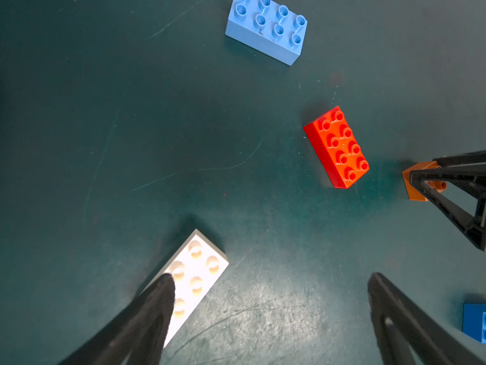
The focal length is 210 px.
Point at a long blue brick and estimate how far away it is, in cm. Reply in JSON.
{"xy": [264, 26], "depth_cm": 16.7}
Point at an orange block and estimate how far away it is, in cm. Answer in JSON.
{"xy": [439, 185], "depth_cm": 21.4}
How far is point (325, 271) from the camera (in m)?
0.196
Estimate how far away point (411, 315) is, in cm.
7.0
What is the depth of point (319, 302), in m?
0.192
